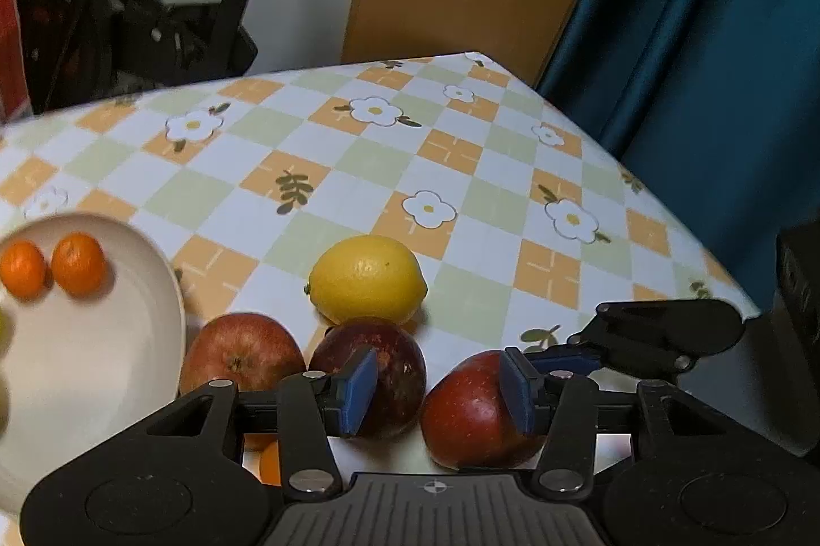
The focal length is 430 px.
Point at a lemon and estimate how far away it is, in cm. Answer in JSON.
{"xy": [366, 274], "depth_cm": 21.3}
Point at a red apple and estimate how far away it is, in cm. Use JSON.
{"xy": [467, 428], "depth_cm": 15.5}
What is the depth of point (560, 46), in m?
0.584
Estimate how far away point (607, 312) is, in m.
0.222
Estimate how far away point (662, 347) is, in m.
0.192
